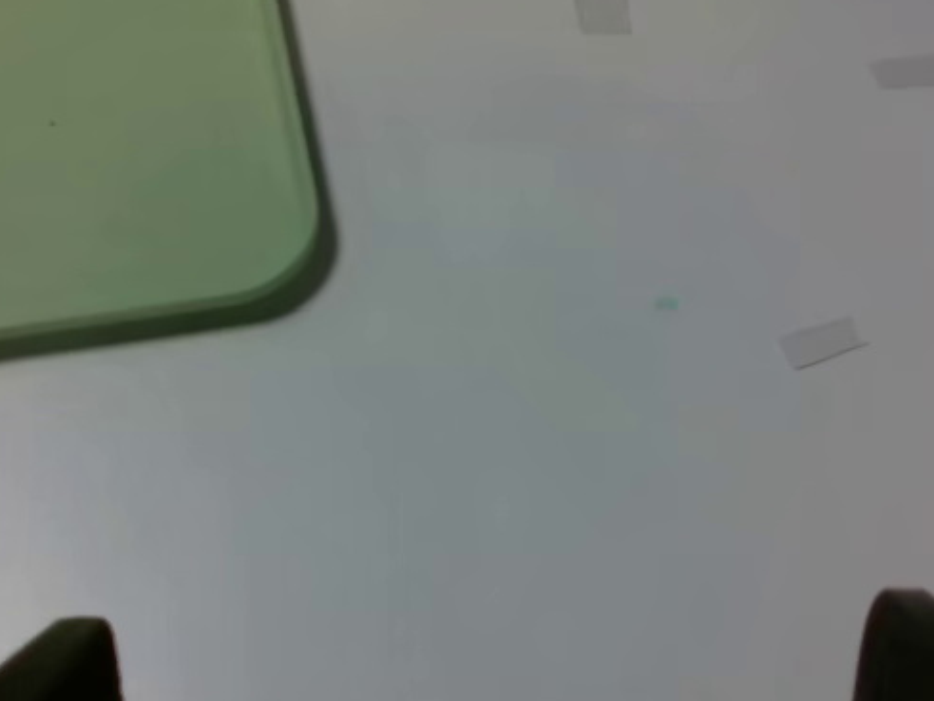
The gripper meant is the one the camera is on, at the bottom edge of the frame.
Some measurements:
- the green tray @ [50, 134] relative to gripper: 115 millimetres to the left / 17 millimetres up / 243 millimetres forward
